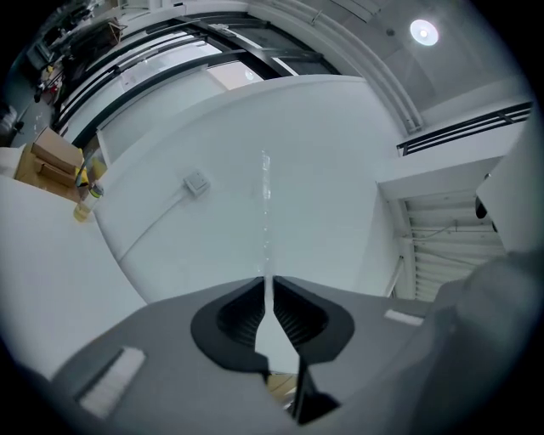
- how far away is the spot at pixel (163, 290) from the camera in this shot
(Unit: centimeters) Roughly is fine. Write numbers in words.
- Forty-two centimetres.
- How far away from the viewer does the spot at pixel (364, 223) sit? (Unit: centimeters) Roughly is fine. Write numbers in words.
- Eighty-five centimetres.
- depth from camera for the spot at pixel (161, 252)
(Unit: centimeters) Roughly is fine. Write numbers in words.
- Forty-three centimetres.
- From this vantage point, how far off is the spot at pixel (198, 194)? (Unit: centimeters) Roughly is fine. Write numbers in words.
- Fifty centimetres.
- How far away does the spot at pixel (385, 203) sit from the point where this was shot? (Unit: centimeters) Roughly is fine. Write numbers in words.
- One hundred one centimetres.
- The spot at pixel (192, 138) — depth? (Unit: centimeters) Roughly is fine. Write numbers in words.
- Forty-nine centimetres.
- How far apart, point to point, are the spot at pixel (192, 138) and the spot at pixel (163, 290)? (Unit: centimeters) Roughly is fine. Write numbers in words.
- Seventy centimetres.
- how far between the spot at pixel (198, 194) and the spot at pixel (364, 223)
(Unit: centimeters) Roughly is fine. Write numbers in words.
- One hundred nine centimetres.
